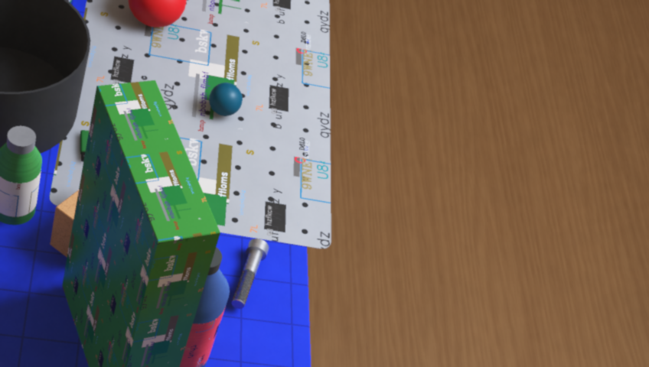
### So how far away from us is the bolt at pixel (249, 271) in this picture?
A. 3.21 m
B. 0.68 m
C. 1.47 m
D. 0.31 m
C.

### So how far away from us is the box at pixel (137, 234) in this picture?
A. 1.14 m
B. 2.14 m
A.

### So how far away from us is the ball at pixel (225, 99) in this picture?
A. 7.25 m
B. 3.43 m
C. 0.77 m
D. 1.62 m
D.

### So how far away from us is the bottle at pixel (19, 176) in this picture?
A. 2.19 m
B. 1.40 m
B.

